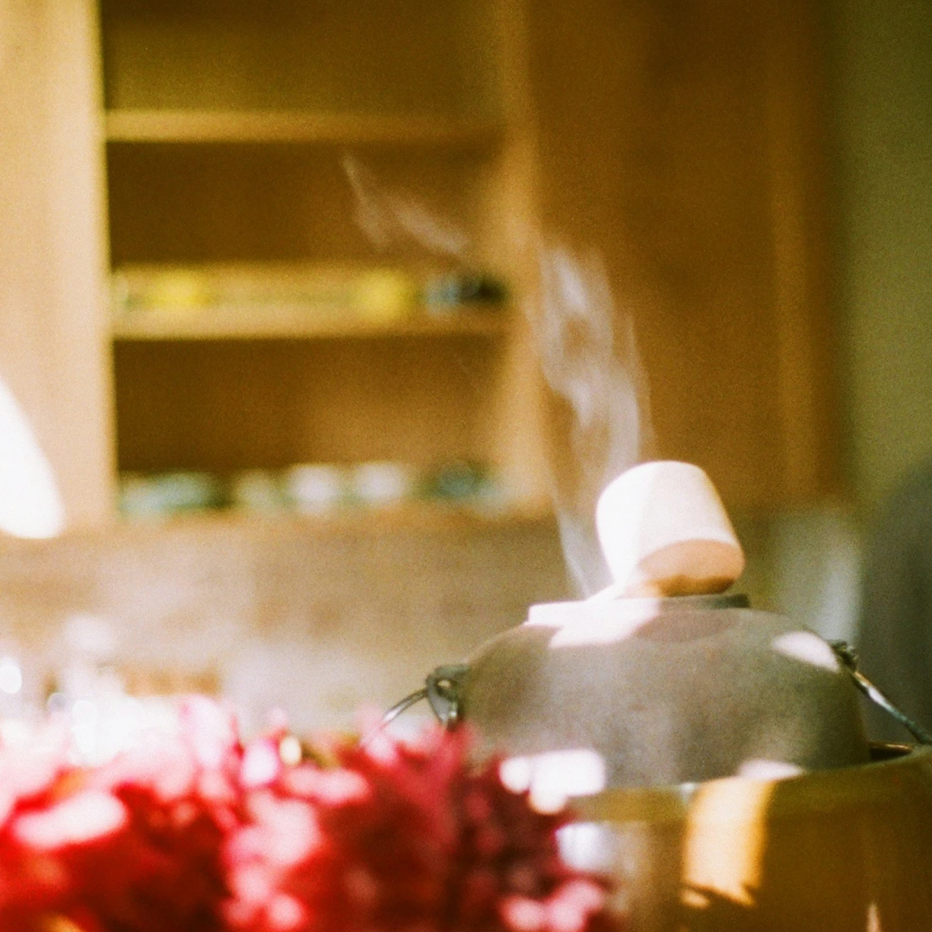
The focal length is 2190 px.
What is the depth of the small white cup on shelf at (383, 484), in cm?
391.6
